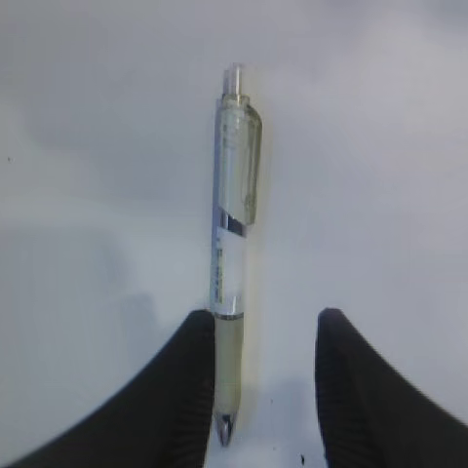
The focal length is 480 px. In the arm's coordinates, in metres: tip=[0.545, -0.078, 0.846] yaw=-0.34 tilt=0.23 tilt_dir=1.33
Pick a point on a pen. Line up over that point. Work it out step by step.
Pen: at (230, 254)
Where the gripper would land: (268, 273)
Error right in the picture ≈ -0.015 m
Error up in the picture ≈ 0.010 m
Picture right, in the arm's axes = (cos(yaw), sin(yaw)) = (cos(-0.34), sin(-0.34)) = (0.943, -0.333)
Picture up, in the arm's axes = (-sin(yaw), cos(yaw)) = (0.333, 0.943)
Move = error right · picture right + error up · picture up = -0.015 · (0.943, -0.333) + 0.010 · (0.333, 0.943) = (-0.011, 0.014) m
New position = tip + move = (0.545, -0.078) + (-0.011, 0.014) = (0.534, -0.064) m
Length of the move = √((-0.011)² + 0.014²) = 0.018 m
Lined up before the move (within 0.02 m)? 0.018 < 0.02, so yes
